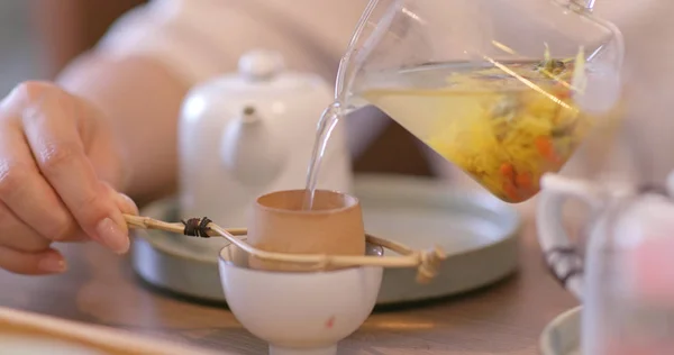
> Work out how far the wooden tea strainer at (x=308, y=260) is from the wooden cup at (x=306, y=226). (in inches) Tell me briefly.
About 0.6 in.
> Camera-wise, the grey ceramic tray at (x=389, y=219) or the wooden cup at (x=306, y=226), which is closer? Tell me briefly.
The wooden cup is nearer.
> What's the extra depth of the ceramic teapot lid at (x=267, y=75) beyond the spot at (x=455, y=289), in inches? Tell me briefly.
Just about 4.3 in.
